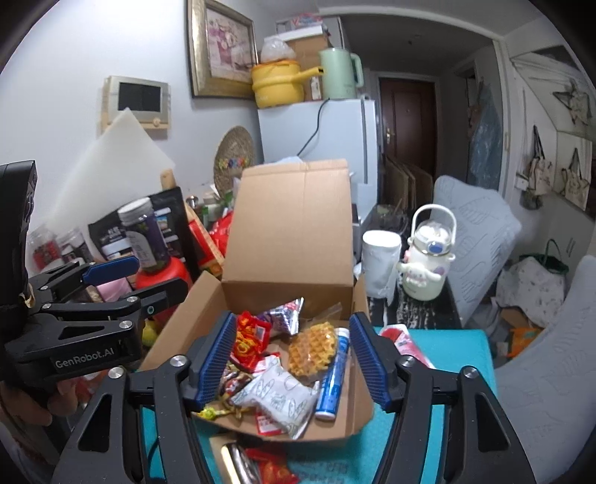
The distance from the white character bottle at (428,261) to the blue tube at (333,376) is 0.270 m.
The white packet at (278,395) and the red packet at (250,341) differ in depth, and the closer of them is the white packet.
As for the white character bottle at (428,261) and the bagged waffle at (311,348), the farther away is the white character bottle.
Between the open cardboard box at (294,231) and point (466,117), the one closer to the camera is the open cardboard box at (294,231).
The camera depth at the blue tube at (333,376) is 0.282 m.
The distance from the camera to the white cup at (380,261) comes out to 0.415 m.
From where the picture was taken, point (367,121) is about 0.775 m away.
